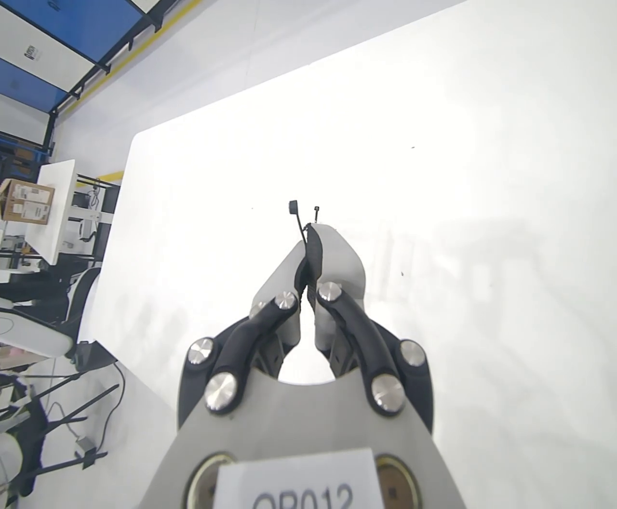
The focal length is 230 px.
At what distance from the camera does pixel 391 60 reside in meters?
0.263

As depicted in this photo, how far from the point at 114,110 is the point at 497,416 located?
3.715 m

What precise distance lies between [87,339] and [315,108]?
2.024m

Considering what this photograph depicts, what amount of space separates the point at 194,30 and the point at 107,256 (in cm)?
214.5

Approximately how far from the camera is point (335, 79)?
11.81 inches

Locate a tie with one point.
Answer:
[298, 220]

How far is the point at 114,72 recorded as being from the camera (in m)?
2.557

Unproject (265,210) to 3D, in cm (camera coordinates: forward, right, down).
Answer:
(33.3, -7.0, -4.8)

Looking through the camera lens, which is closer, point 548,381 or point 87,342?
point 548,381

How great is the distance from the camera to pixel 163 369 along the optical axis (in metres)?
0.399

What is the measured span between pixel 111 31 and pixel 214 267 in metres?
3.558

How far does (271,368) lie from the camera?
80 millimetres

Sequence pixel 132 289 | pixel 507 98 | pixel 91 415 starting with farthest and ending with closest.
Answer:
1. pixel 91 415
2. pixel 132 289
3. pixel 507 98

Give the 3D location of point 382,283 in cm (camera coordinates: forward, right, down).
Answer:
(23.5, 7.6, 4.5)

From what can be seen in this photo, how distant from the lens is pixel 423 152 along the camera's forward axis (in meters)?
0.233

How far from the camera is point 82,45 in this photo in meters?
2.435

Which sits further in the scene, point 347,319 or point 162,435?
point 162,435

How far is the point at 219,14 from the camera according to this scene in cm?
160.1
